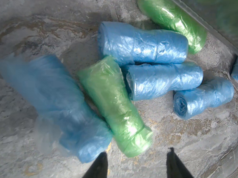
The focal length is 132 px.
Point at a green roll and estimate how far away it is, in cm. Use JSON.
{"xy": [115, 105], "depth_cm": 13.5}
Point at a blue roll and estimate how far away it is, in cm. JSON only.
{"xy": [59, 105], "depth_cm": 11.0}
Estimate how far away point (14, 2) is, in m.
0.12
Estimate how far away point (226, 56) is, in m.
0.25
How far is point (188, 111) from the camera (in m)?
0.17
